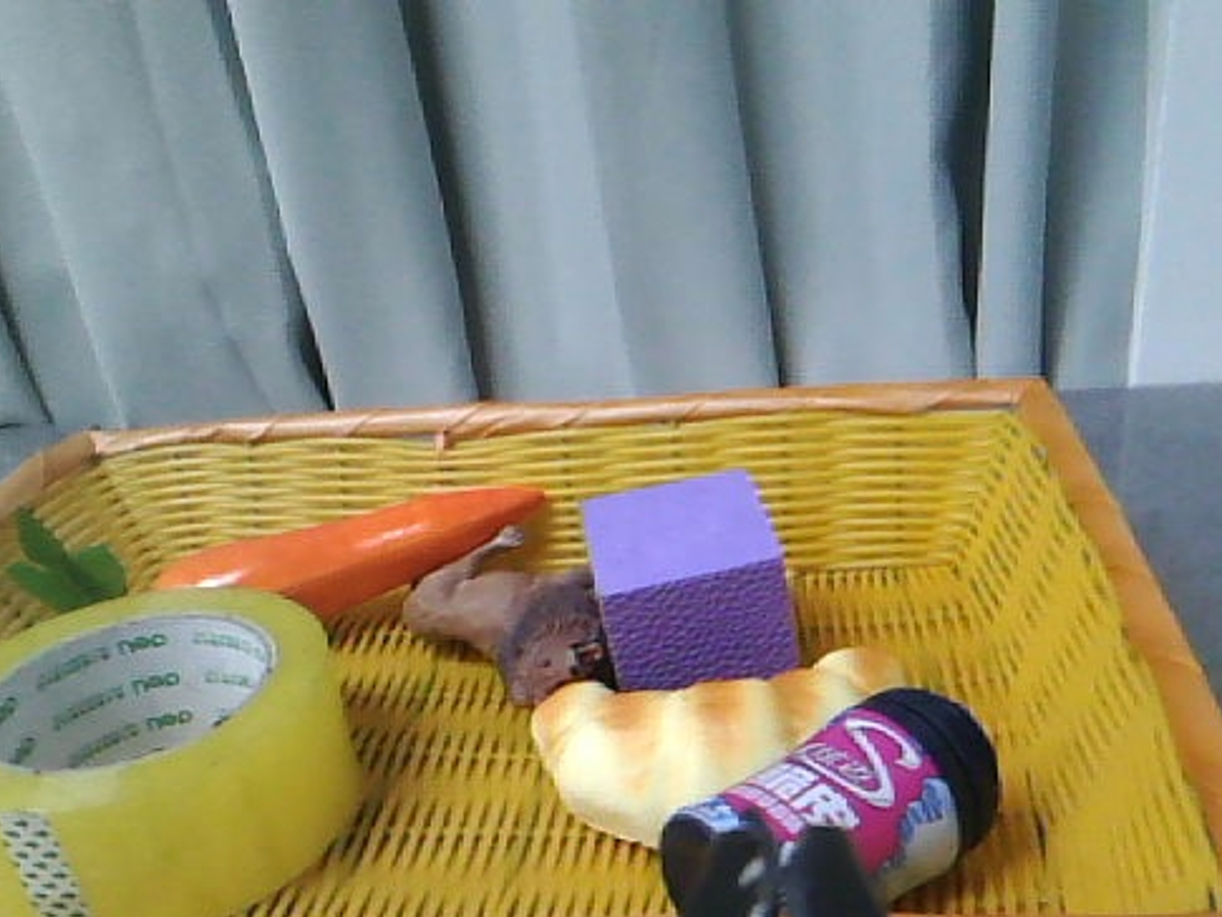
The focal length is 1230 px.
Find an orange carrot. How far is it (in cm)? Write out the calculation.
Position in the image: (338, 565)
Edges: (345, 516), (365, 597)
Apparent span = √((365 − 345)² + (597 − 516)²) = 83 px
True span ≈ 3.1 cm
Distance from the camera = focal length × true span / apparent span = 1230 × 3.1 / 83 = 45.9 cm
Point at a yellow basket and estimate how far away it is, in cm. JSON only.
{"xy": [948, 517], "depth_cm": 47.5}
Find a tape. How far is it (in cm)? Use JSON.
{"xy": [157, 762], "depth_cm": 32.7}
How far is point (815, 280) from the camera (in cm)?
65.5
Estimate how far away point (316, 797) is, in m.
0.359
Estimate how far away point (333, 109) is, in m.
0.583
